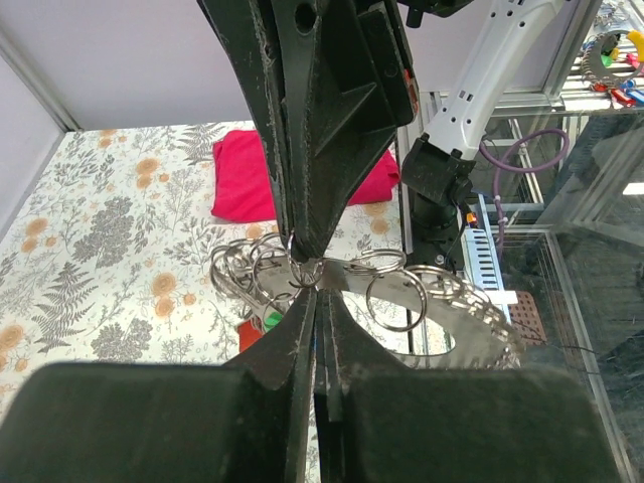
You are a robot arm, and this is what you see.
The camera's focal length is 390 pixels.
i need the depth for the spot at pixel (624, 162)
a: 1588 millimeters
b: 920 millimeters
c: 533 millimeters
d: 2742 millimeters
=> b
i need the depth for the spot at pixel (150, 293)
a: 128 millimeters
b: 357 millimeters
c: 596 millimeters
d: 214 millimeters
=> c
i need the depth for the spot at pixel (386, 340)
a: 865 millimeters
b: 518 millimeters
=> b
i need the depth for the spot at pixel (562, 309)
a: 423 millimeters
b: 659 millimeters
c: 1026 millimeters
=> c
